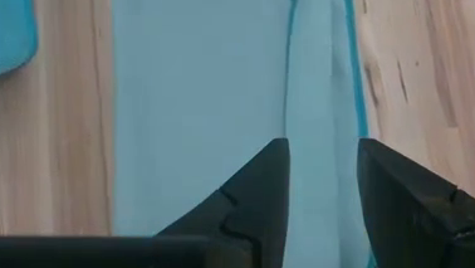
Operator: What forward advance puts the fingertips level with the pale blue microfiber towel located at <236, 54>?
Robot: About 16.5 cm along the axis.
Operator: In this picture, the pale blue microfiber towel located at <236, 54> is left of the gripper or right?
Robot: Looks like left.
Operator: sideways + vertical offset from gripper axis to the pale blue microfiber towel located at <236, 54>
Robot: Go 4.3 cm left and 2.2 cm down.
